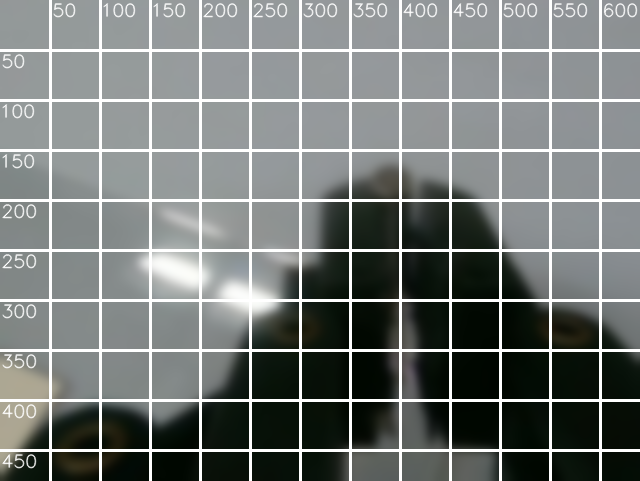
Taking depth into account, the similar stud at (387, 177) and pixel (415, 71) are 11.2 cm apart.
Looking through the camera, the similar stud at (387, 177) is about 10.2 cm away.
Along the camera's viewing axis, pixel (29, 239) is 18.4 cm out.
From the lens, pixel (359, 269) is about 8.2 cm away.
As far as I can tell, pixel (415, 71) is 20.1 cm from the camera.
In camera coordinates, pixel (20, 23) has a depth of 25.8 cm.
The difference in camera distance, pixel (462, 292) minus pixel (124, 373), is -7.6 cm.
